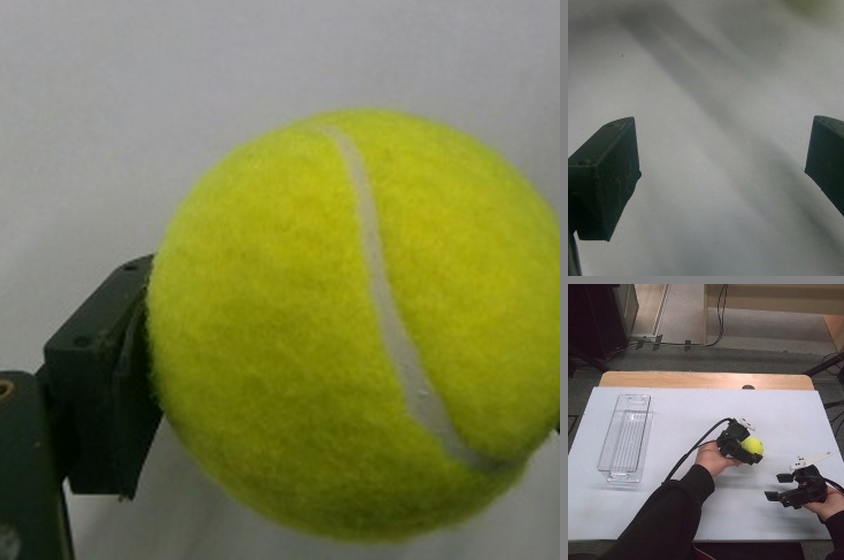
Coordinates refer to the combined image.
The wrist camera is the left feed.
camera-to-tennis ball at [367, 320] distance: 6.1 centimetres
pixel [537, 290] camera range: 6.6 centimetres
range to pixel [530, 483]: 14.1 centimetres
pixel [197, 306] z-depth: 6.9 centimetres
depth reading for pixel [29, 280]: 13.5 centimetres
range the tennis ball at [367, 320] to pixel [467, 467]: 2.3 centimetres
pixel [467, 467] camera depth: 6.3 centimetres
